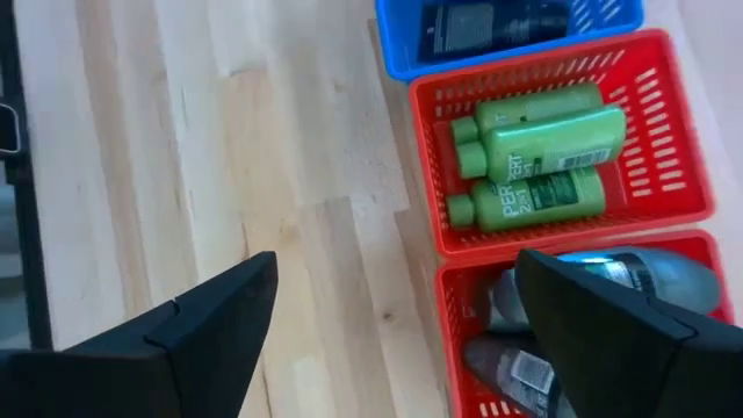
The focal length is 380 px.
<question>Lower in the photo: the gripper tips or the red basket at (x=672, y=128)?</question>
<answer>The gripper tips are lower in the photo.</answer>
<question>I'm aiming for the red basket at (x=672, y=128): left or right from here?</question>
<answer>Should be right.</answer>
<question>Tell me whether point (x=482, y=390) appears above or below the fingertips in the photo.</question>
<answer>In the photo, point (x=482, y=390) is below the fingertips.</answer>
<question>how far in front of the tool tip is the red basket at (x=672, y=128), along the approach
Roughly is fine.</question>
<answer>The red basket at (x=672, y=128) is 5 in ahead.</answer>
